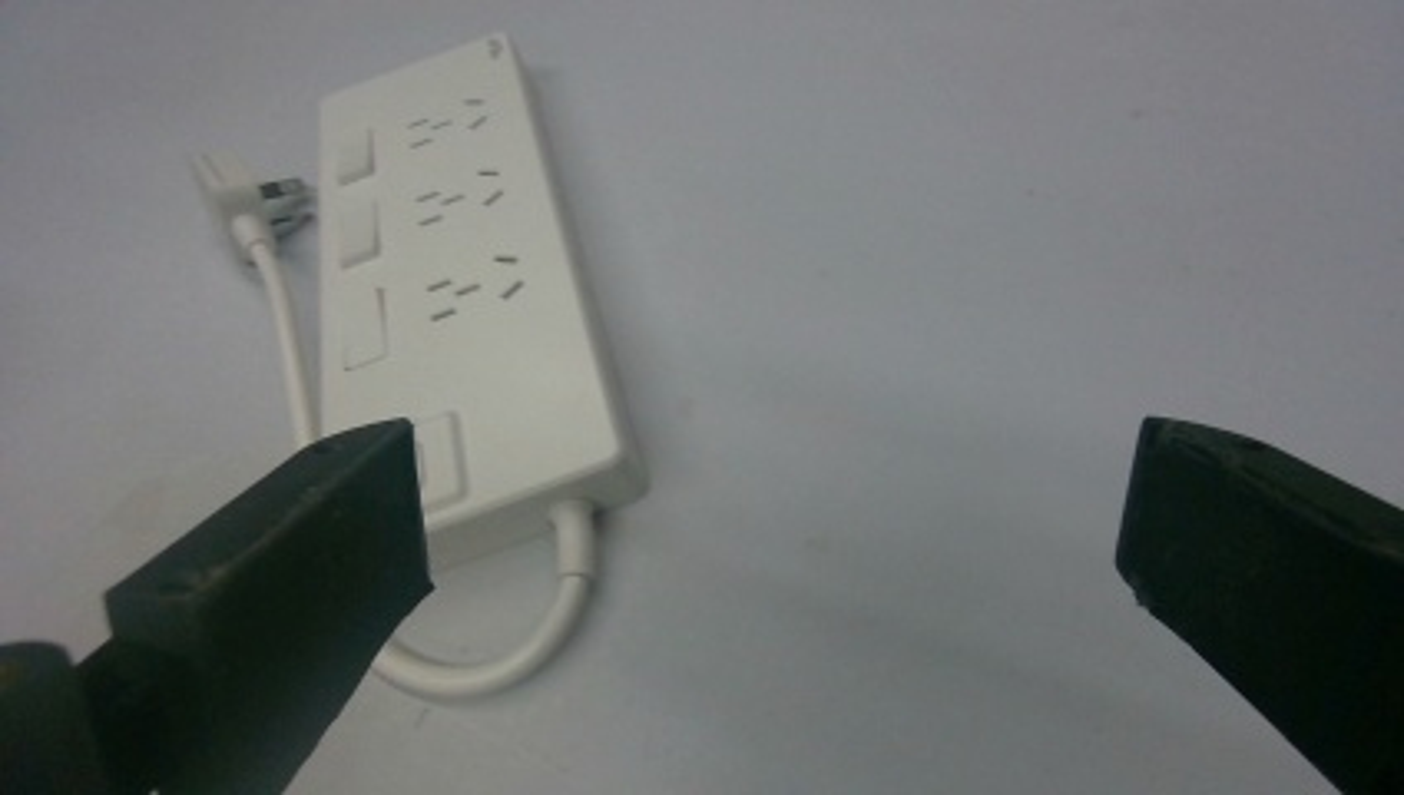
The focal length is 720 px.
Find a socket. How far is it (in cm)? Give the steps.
Location: (461, 336)
Edge pixels: (322, 346), (576, 269)
Size in pixels = √((576 - 322)² + (346 - 269)²) = 265 px
True size ≈ 8.6 cm
Distance from the camera = focal length · true size / size in pixels = 720 · 8.6 / 265 = 23.4 cm
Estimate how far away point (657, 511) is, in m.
0.207
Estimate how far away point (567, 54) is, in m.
0.328
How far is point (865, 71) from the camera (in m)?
0.285
